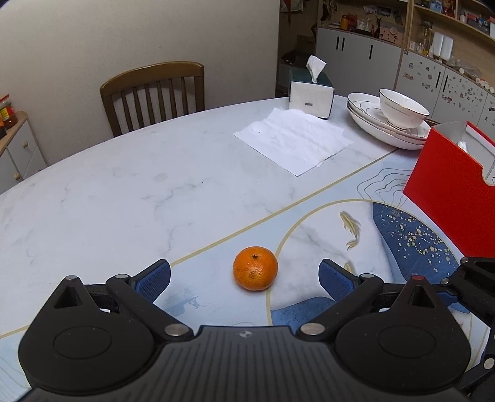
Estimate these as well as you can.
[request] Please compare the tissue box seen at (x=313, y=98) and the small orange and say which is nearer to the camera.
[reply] small orange
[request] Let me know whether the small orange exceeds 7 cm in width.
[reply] No
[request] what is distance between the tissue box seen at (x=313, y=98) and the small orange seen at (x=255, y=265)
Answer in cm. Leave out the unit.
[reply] 37.1
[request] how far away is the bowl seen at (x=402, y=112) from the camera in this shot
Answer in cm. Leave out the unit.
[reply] 32.3
